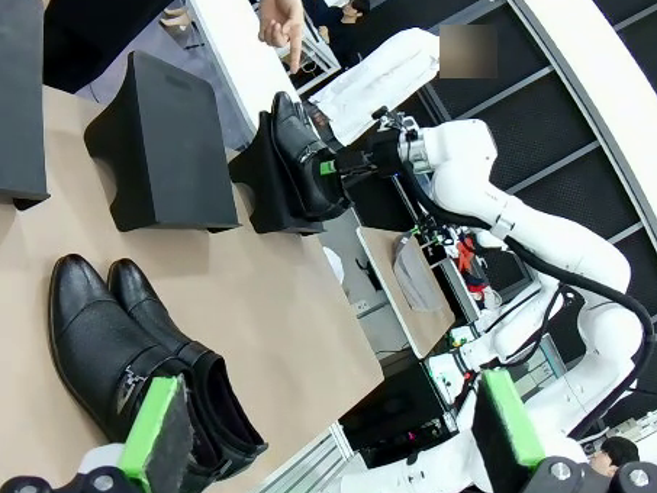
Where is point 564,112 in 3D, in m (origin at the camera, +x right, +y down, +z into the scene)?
(2.119, -1.202, 4.292)

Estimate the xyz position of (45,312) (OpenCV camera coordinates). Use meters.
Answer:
(-0.285, 0.067, 0.476)

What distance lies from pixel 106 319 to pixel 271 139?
0.624m

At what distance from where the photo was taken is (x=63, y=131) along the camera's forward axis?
2.060 ft

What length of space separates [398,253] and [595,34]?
301.6cm

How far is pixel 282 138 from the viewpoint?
40.78 inches

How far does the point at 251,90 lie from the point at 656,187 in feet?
12.024

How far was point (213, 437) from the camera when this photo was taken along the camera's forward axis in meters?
0.482

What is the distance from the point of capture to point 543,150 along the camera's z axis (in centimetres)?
439.7

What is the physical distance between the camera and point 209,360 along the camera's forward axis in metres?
0.528

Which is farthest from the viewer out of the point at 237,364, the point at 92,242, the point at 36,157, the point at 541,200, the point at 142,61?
the point at 541,200

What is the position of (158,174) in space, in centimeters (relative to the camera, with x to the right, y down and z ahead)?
(-21.8, -9.2, 65.0)

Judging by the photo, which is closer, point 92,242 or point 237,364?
point 92,242

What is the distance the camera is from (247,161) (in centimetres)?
103.1

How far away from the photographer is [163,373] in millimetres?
456

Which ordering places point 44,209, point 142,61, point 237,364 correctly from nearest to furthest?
point 44,209
point 142,61
point 237,364

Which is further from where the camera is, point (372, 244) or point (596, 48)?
point (596, 48)

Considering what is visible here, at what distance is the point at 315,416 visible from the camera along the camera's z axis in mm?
854

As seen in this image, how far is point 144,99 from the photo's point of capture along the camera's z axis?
65.3 cm

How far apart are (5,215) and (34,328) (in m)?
0.127

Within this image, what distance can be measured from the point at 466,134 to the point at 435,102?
411.7cm

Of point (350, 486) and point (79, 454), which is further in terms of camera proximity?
point (350, 486)

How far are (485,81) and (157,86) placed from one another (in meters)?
4.467
